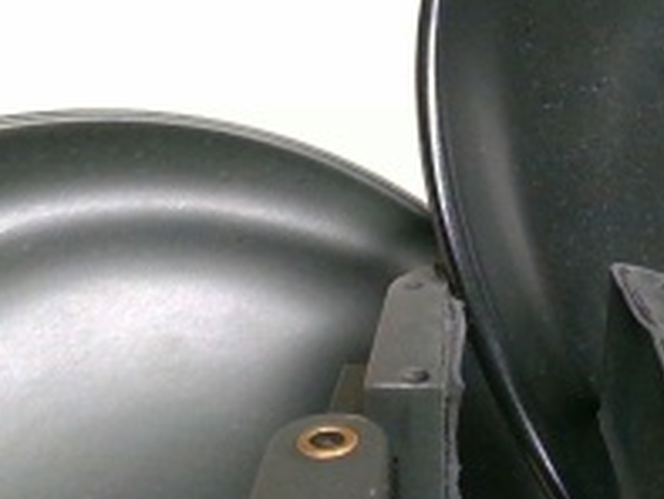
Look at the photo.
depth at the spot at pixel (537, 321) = 4.2 inches
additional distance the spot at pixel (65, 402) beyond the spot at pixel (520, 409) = 3.4 inches
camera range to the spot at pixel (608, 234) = 5.1 inches
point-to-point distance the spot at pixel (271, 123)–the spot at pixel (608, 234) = 6.0 inches
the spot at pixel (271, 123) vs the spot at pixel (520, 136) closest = The spot at pixel (520, 136)
